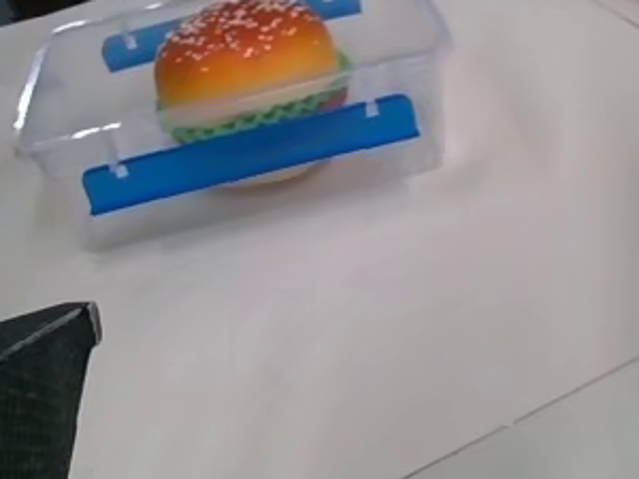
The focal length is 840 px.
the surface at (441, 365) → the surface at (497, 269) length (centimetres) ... 6
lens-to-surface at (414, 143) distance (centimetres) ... 40
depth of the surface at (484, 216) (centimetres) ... 38
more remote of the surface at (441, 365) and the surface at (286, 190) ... surface at (286, 190)
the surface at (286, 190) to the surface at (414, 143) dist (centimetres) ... 7
